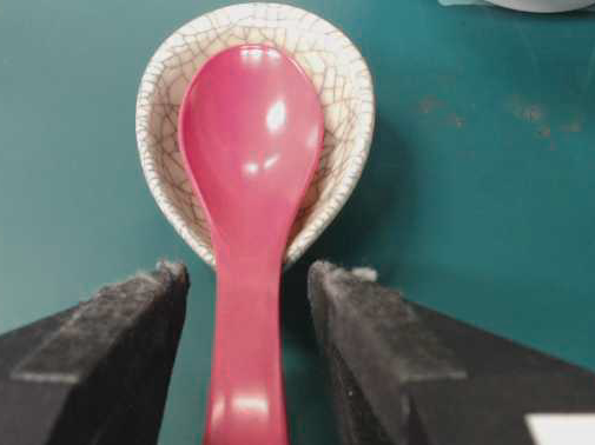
Quick one: the surface at (567, 266) nearer the lens than the surface at (197, 443)? (yes/no)
No
Who's farther from the camera here, the surface at (93, 11) or the surface at (481, 276)?
The surface at (93, 11)
If you stretched a string from the surface at (104, 220) straight to the surface at (568, 291), how long would it be (m)? Round it.
0.13 meters
how far away is the surface at (104, 220) from the camera in this shot
Answer in m. Round it.
0.21 meters
Tell me how far into the scene the surface at (454, 160) sits, measured from the camera. Answer in m. Round it.
0.23 meters
The surface at (568, 291): less than 0.3 meters from camera? (yes/no)
Yes
